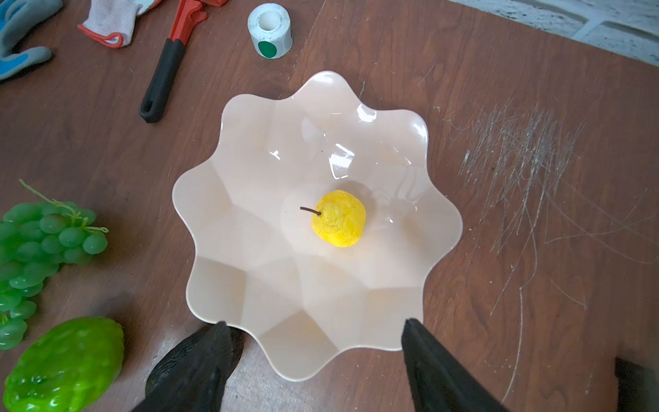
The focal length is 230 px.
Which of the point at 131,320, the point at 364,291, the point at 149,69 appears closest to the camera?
the point at 364,291

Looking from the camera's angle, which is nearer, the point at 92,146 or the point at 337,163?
the point at 337,163

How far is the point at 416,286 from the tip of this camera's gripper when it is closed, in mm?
143

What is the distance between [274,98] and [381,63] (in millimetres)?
148

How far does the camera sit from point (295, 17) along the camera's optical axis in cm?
32.2

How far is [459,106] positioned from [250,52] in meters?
0.281

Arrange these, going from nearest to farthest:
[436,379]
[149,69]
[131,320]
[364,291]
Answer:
1. [436,379]
2. [364,291]
3. [131,320]
4. [149,69]

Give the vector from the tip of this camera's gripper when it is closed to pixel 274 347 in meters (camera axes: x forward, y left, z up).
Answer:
(0.100, 0.035, -0.065)

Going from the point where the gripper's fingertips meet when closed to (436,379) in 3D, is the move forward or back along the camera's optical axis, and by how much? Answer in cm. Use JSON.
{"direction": "back", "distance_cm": 2.4}

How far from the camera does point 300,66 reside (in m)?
0.307

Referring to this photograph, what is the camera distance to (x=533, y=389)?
9.10 inches

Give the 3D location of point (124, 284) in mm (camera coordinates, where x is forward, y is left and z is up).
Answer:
(264, 220, -89)

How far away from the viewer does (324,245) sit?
10.11 inches

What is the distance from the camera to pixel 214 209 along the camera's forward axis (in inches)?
9.10

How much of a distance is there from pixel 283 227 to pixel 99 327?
197mm

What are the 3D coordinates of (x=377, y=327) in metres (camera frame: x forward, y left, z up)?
(0.199, -0.052, -0.102)

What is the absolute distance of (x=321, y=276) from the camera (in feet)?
0.798

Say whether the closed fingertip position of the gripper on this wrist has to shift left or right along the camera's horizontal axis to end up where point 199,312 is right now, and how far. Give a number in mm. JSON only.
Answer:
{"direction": "left", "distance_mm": 95}

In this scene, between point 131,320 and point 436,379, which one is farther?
point 131,320

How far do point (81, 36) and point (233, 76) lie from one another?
0.235m

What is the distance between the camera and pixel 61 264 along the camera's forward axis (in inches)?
10.57

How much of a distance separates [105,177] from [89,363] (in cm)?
19.3

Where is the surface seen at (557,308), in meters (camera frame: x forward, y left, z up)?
(0.244, -0.255, -0.107)

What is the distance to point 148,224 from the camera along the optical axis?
10.84 inches

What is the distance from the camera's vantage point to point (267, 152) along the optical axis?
257 mm

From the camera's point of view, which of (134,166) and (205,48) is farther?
(205,48)

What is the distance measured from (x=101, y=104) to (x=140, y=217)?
0.161 m
